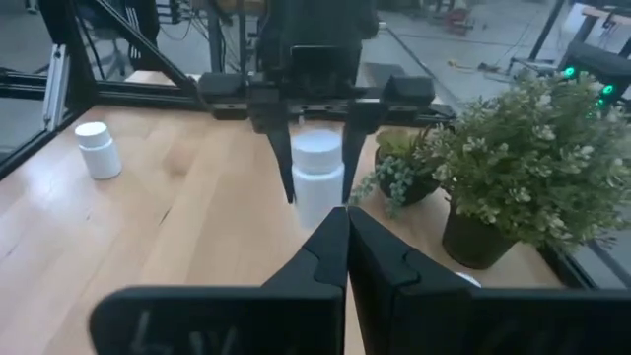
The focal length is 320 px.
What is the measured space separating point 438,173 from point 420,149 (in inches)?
2.12

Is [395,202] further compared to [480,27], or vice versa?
[480,27]

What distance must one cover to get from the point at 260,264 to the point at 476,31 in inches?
194.88

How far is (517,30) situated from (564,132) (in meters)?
4.727

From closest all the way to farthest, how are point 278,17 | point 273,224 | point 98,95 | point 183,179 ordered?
point 278,17
point 273,224
point 183,179
point 98,95

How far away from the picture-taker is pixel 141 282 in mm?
325

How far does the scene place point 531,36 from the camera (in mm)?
3840

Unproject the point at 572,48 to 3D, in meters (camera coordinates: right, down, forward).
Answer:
(2.457, -1.233, 3.033)

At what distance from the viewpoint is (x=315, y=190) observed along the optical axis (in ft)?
0.763

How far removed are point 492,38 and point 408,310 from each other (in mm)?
5026

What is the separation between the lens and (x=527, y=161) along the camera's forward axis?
25.7 cm

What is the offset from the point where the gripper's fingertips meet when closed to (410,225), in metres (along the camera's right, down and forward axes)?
(0.117, 0.045, 0.320)

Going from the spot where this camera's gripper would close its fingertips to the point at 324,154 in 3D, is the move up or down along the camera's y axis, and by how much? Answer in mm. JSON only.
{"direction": "up", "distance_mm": 35}

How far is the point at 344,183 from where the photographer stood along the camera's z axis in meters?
0.248

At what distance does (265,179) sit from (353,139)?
25.1 cm

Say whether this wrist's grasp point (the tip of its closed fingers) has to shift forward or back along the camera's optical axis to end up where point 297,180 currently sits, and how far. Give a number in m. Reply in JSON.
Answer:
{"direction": "forward", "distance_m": 0.124}

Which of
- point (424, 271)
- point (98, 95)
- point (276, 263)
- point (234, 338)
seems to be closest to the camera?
point (234, 338)

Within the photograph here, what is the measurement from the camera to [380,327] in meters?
0.073

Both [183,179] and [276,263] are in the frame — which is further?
[183,179]

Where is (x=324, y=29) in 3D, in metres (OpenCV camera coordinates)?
(0.006, -0.097, 0.209)

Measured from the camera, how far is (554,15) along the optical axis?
3591mm

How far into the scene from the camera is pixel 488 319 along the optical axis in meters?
0.034

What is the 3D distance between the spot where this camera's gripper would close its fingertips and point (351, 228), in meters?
0.017

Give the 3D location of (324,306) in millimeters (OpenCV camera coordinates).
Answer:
(1, 14, 35)

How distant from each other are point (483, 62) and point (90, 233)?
4.610m

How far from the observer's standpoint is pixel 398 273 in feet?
0.211

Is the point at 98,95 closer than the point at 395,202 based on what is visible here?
No
